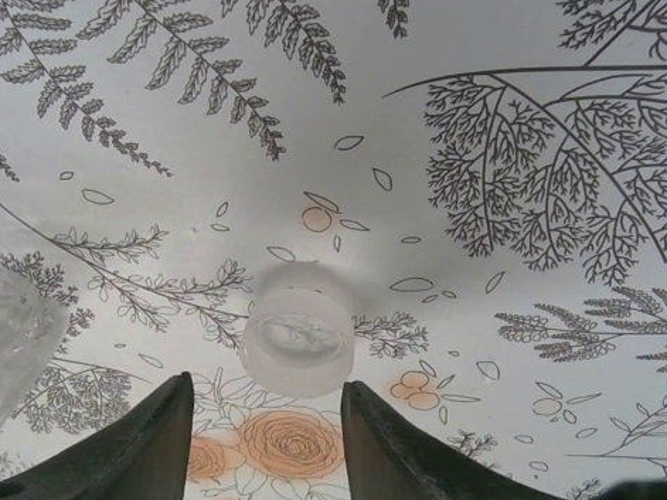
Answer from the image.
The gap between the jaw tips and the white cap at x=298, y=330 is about 2.4 centimetres.
